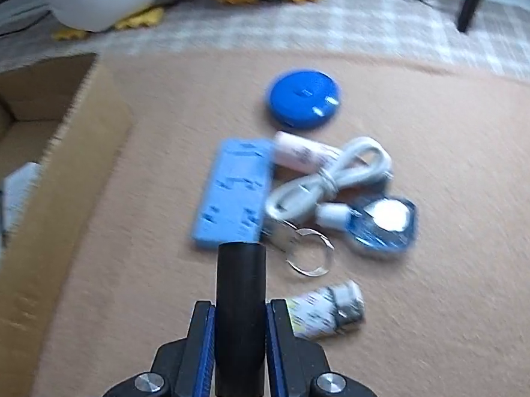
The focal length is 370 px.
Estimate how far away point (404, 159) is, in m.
0.22
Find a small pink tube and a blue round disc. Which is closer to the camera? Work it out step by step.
Small pink tube: at (301, 154), depth ≈ 21.1 cm
Blue round disc: at (304, 100), depth ≈ 23.8 cm
Compare the depths: 21.1 < 23.8
Answer: small pink tube
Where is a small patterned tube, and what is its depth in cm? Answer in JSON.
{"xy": [328, 310], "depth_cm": 17.7}
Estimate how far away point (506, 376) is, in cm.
14.7
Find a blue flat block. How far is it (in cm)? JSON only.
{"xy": [235, 193], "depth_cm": 22.3}
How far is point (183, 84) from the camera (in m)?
0.29
